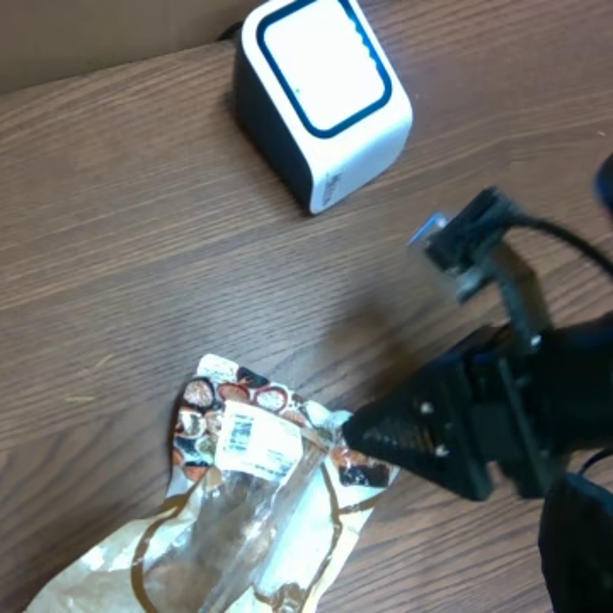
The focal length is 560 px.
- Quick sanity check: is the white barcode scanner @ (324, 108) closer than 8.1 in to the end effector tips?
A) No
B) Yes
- A
